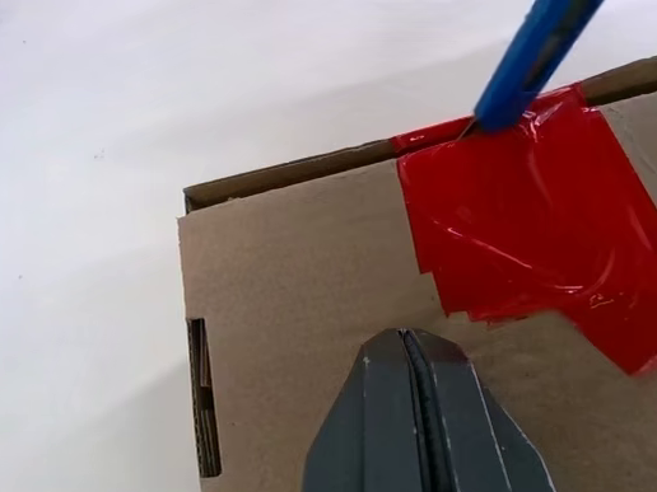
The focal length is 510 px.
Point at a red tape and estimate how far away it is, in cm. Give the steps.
Pixel: (541, 229)
Opposite edges: (441, 299), (655, 208)
Apparent span = √((655 - 441)² + (299 - 208)²) = 233 px
Physical span ≈ 4.9 cm
Distance = focal length · physical span / apparent span = 510 · 4.9 / 233 = 10.7 cm
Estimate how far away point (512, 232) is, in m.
0.106
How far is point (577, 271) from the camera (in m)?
0.101
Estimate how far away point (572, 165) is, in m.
0.108
